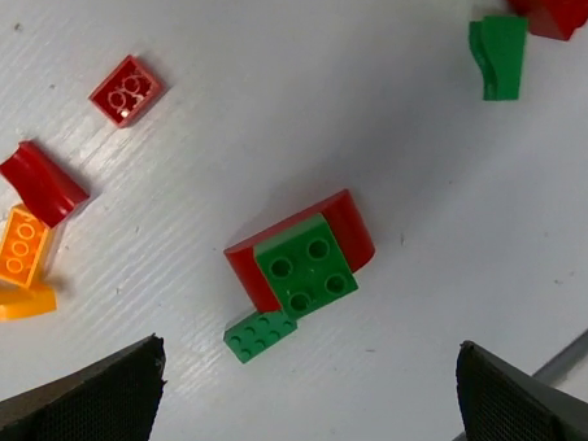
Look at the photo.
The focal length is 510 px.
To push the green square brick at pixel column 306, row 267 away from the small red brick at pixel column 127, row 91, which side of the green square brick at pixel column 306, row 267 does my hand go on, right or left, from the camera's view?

left

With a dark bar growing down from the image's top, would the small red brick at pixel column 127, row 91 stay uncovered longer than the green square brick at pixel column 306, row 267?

no

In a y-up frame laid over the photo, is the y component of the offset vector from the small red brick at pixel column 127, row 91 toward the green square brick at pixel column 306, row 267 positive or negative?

negative

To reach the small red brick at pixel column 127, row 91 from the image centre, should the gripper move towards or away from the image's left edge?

towards

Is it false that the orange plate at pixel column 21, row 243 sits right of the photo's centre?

yes

